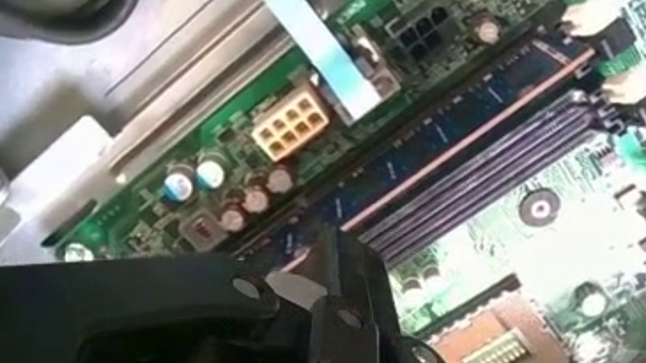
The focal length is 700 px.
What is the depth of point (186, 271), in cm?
10.8
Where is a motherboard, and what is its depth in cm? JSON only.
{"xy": [613, 174], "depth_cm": 20.1}
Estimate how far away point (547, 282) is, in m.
0.220
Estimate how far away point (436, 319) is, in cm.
22.7
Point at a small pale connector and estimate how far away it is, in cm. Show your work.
Position in the image: (294, 121)
Endpoints: (260, 148), (321, 102)
Apparent size = √((321 - 260)² + (148 - 102)²) = 76 px
Real size ≈ 2.0 cm
Distance from the camera = focal length · real size / apparent size = 700 · 2.0 / 76 = 18.4 cm
